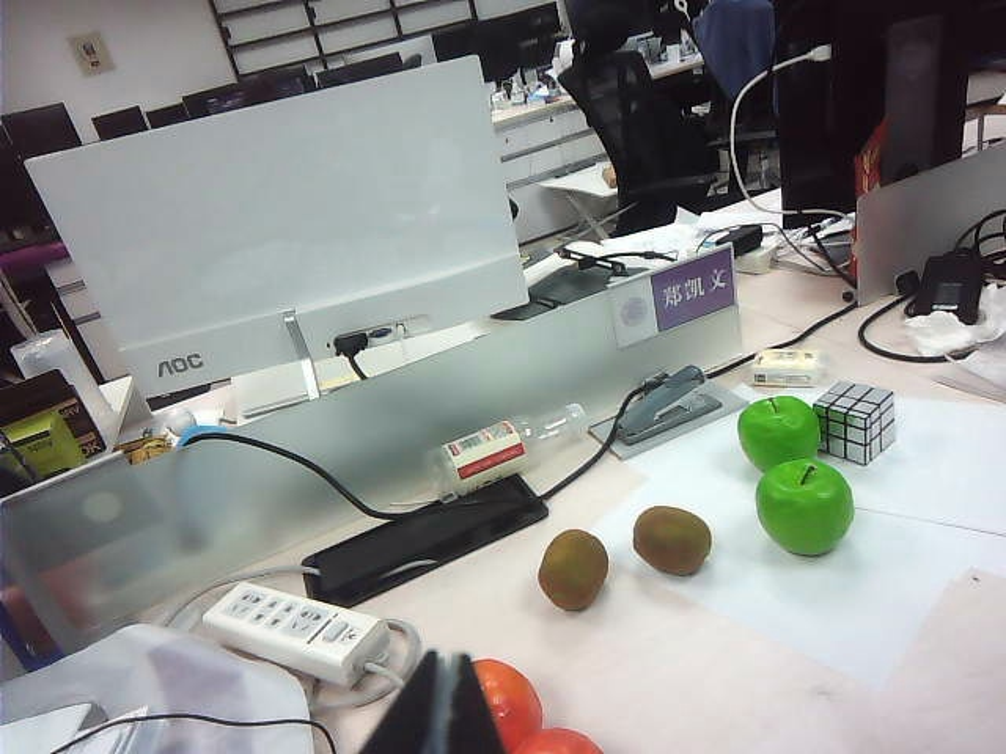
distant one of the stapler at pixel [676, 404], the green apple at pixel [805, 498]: the stapler
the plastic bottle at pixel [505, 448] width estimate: 6.5 cm
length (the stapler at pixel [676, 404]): 11.2 cm
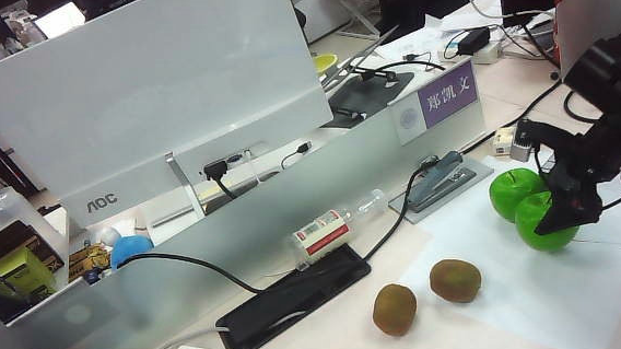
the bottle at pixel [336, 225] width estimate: 6.3 cm
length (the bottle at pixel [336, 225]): 19.4 cm
